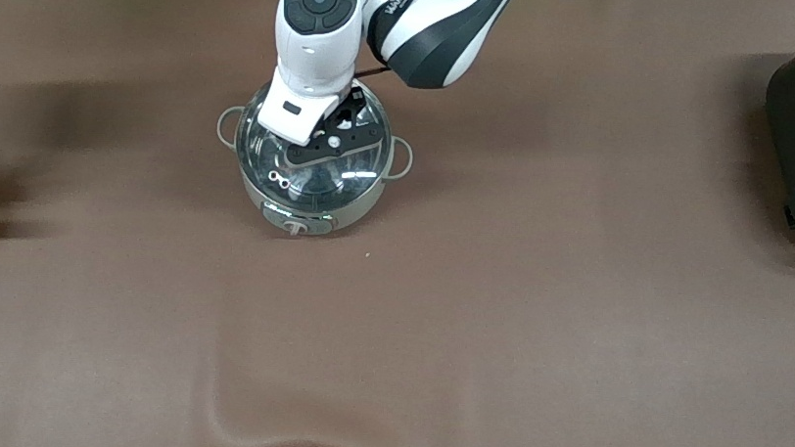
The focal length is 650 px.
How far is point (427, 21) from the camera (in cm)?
62.2
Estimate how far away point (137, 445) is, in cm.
97.6
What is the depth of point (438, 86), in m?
0.658
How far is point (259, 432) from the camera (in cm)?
96.0
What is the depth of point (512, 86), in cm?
117.0
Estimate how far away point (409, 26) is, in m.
0.629
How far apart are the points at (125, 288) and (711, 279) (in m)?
0.952
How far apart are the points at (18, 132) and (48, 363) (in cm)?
41.2
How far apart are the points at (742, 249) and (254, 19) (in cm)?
92.9
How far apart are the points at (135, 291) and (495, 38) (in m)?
0.787
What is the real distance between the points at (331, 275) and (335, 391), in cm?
18.0
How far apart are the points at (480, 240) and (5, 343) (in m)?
0.785
